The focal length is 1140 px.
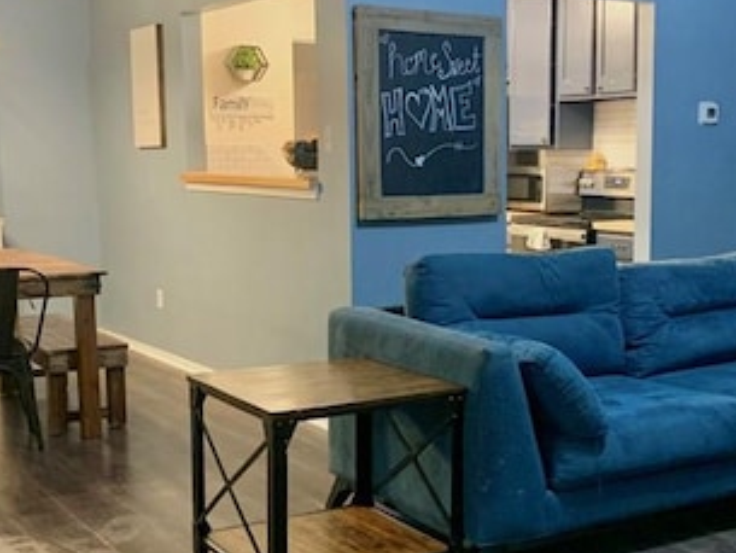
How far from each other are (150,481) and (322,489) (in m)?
0.68

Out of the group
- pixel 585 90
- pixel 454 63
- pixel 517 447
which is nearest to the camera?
pixel 517 447

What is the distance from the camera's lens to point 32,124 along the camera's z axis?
776cm

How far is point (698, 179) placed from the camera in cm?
583

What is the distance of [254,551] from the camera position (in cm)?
323

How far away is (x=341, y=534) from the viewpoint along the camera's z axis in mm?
3442

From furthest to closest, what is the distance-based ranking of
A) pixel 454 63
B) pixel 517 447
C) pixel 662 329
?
pixel 454 63 → pixel 662 329 → pixel 517 447

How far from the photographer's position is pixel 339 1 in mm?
4740

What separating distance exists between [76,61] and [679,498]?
5602 millimetres

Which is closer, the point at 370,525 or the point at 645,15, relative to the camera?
the point at 370,525

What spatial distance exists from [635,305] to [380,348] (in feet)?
3.60

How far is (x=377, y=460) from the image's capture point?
12.3 feet

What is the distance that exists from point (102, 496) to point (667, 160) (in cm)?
318

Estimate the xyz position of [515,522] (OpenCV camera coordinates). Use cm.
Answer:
(43, 71, 327)

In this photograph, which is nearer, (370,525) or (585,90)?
(370,525)

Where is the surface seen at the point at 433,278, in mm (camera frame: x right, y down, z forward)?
(221, 9, 3839)

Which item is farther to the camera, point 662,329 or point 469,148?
point 469,148

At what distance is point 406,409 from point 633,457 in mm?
707

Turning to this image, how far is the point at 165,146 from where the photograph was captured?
267 inches

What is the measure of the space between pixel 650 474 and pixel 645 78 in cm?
275

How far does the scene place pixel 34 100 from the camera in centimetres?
776

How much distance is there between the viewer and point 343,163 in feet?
15.7

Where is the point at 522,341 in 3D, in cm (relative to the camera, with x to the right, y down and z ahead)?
(46, 19, 336)
